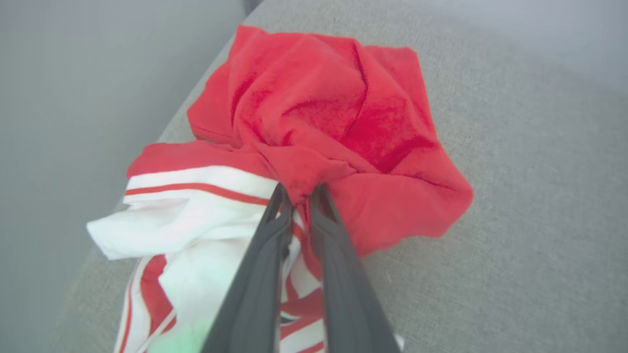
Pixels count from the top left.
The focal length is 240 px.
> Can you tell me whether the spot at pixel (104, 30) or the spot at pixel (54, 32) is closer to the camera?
the spot at pixel (54, 32)
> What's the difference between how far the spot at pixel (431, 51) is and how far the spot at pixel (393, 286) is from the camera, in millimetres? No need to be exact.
82 mm
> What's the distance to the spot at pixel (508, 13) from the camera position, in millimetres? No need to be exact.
331 mm
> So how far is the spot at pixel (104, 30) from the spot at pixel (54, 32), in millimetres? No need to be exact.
55 mm
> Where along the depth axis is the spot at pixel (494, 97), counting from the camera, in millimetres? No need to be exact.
235 mm
